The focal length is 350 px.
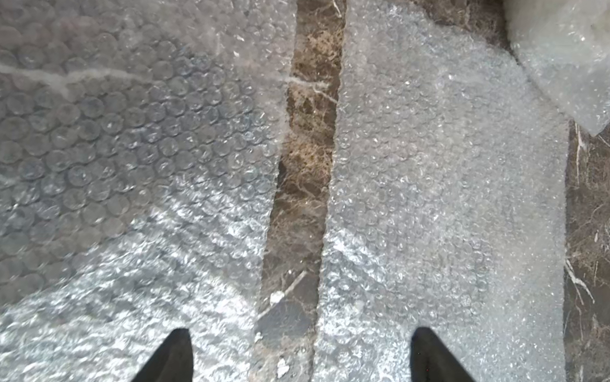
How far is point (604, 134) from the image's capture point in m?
0.439

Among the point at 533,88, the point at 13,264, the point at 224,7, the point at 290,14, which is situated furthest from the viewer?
the point at 533,88

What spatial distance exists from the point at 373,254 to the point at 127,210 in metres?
0.163

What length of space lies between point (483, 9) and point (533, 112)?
0.373ft

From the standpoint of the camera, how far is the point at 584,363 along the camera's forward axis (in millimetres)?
406

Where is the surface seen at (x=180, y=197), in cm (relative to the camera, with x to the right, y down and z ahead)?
(-6.6, 0.3, 18.8)

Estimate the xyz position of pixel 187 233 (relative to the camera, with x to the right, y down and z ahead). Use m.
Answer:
(-0.063, 0.020, 0.191)

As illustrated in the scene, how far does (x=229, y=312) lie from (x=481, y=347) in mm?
232

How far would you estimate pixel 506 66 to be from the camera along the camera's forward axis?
337 millimetres

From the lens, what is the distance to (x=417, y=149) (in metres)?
0.279

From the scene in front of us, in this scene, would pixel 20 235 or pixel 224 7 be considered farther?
pixel 224 7

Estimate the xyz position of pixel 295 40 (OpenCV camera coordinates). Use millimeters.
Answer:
(-7, -92, 219)

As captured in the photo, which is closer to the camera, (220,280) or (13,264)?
(13,264)

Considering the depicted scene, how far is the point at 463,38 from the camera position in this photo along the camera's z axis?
303 millimetres

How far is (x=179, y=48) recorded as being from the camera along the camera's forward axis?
0.605 ft

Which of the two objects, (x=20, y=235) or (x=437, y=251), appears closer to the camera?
(x=20, y=235)

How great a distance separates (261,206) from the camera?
21.0cm

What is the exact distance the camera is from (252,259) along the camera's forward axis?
210 millimetres

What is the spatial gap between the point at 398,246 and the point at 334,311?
6.8 centimetres

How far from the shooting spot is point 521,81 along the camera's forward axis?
0.348 m

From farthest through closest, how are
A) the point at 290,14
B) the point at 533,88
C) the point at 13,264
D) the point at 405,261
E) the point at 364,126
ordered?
the point at 533,88 > the point at 405,261 > the point at 364,126 > the point at 290,14 > the point at 13,264

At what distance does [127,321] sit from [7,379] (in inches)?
1.88

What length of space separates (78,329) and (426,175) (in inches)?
9.60
